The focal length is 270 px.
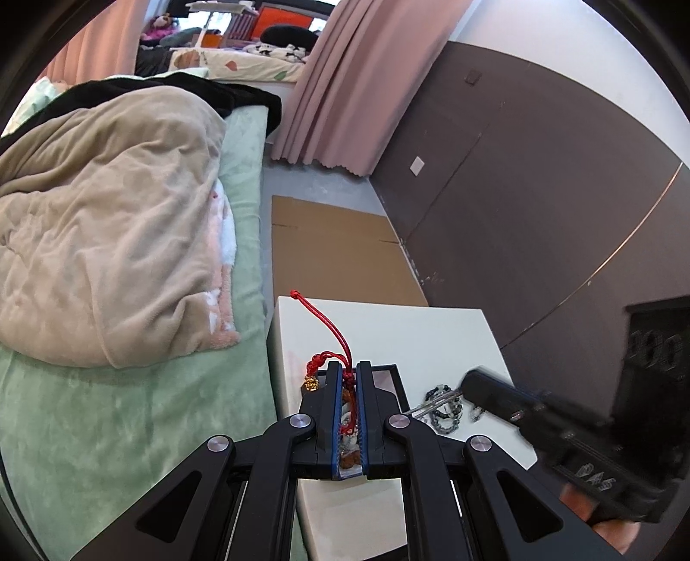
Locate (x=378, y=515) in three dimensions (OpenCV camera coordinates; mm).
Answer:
(37, 256, 236)

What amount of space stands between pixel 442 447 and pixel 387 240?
4.562ft

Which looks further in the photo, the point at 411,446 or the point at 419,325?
the point at 419,325

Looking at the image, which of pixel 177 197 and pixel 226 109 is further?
pixel 226 109

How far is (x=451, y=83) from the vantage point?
98.8 cm

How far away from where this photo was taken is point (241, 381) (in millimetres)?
286

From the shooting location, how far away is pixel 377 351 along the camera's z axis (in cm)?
38.5

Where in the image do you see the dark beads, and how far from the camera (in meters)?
(444, 414), 0.353 meters

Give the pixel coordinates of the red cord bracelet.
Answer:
(332, 328)

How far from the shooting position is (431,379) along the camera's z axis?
392 millimetres

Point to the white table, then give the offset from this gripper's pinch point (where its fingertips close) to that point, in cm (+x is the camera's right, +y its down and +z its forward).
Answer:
(388, 328), offset (6.7, 1.1, 29.0)

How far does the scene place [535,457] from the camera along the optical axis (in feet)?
1.174

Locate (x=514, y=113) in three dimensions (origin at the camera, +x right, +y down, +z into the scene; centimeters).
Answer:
(67.2, -74.6, 70.4)

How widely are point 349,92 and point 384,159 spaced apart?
21.53 inches

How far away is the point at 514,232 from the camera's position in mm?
792

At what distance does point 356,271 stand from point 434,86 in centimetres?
121.4

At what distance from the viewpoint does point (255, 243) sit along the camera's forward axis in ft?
1.437

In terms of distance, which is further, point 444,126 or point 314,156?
point 314,156

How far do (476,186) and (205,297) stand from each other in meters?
1.076

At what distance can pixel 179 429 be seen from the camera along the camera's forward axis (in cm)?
21.8
